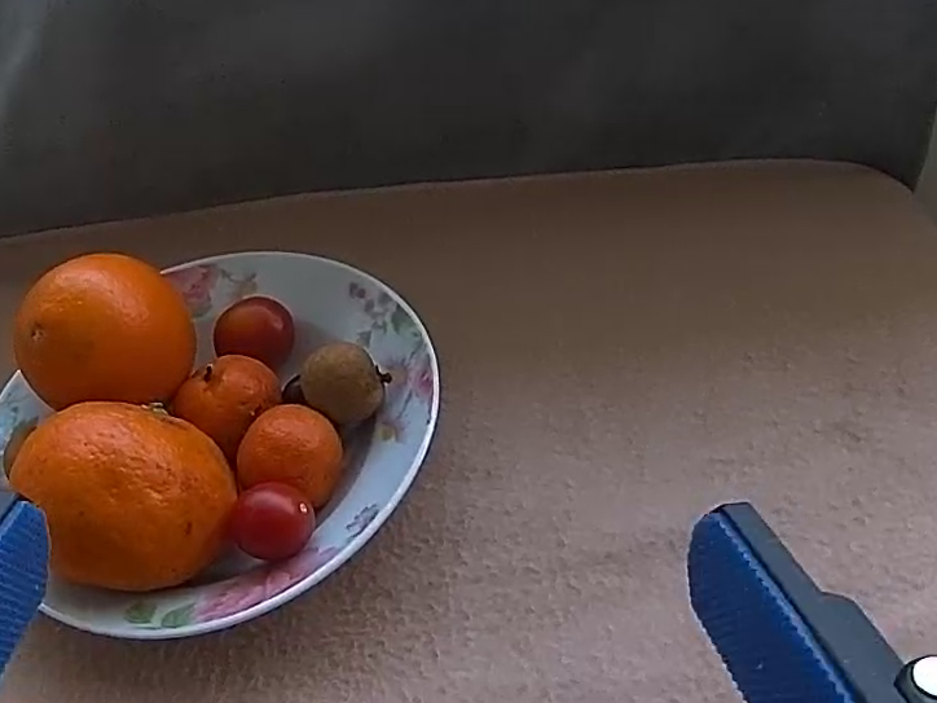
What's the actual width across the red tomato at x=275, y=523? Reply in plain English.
2.4 centimetres or so.
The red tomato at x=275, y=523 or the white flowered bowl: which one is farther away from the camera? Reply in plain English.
It would be the white flowered bowl.
